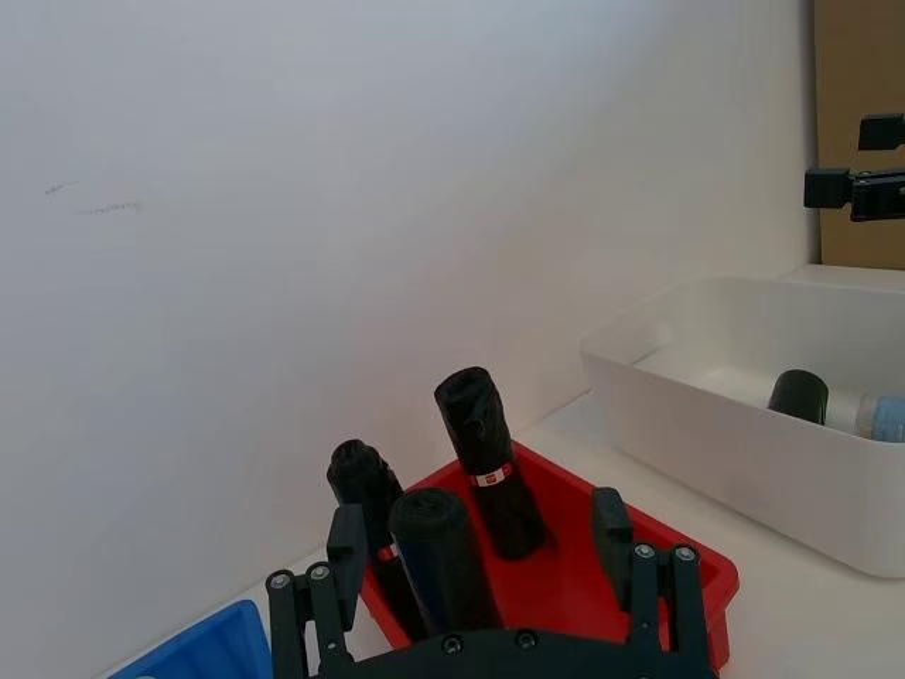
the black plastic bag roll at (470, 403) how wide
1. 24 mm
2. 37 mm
2

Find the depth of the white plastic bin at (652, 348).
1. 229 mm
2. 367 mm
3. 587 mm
3

